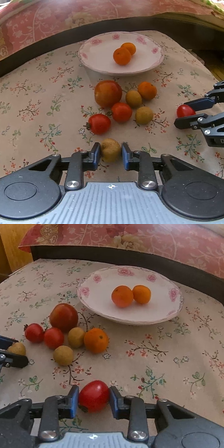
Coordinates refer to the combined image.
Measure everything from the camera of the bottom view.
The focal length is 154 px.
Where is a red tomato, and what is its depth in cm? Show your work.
Position in the image: (94, 395)
Opposite edges: (87, 410), (102, 381)
Span in pixels = sqrt((102 - 87)**2 + (410 - 381)**2) = 33 px
Actual span ~ 3.1 cm
Depth = focal length * actual span / span in pixels = 154 * 3.1 / 33 = 14.5 cm
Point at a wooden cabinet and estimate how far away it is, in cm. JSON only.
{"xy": [9, 242], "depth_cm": 58.3}
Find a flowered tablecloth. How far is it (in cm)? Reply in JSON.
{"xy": [174, 359], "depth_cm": 18.9}
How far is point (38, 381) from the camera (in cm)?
18.9
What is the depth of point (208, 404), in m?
0.145
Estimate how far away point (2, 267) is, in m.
0.722
